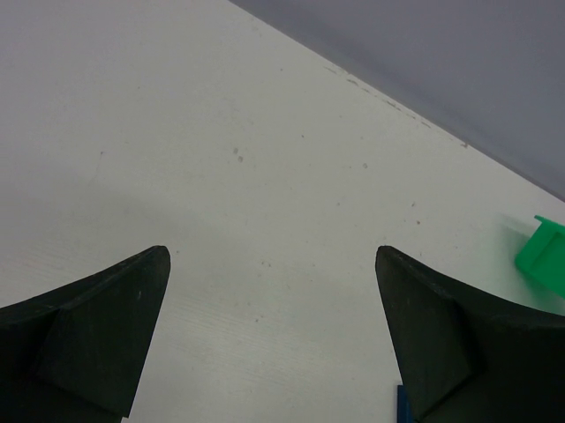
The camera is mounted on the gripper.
The depth of the bin located at 543,256 is 49.5 centimeters.
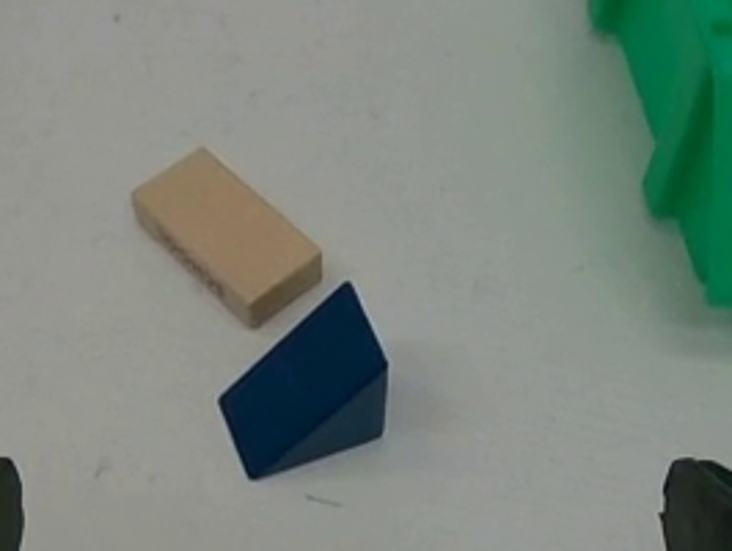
The depth of the blue wedge located at 309,387 is 28.8 centimeters.
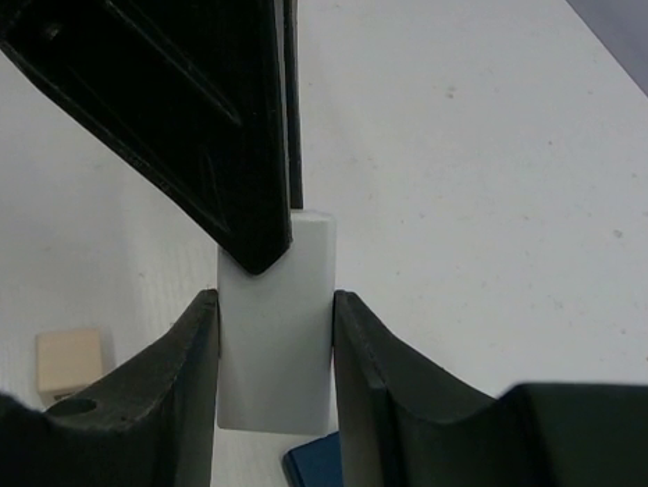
The depth of the pale plank located at 276,342 is 14.2 centimeters.
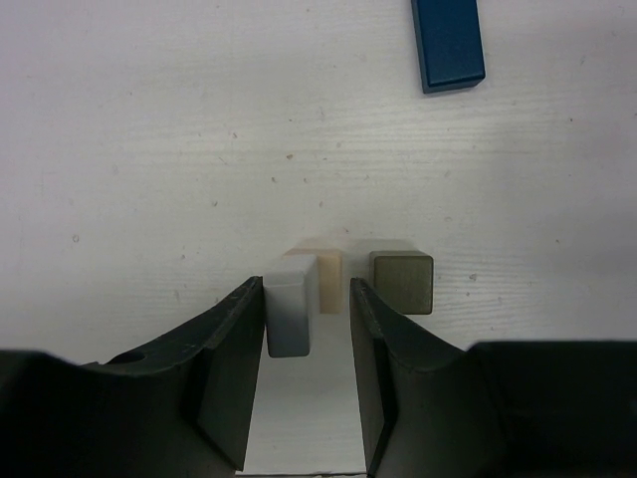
The depth of the pale grey block located at 288,318 is 13.3 centimeters.
